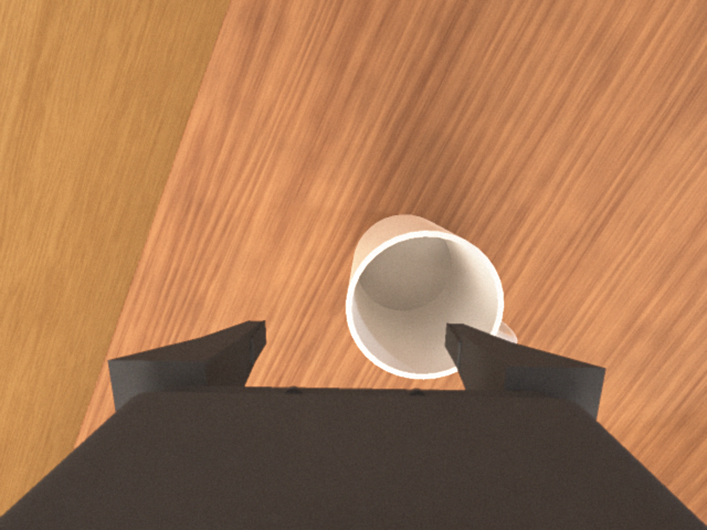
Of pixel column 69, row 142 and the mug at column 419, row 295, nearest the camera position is the mug at column 419, row 295.
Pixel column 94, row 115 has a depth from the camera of 53.6 cm.
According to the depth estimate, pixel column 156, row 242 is 30.6 cm from the camera.
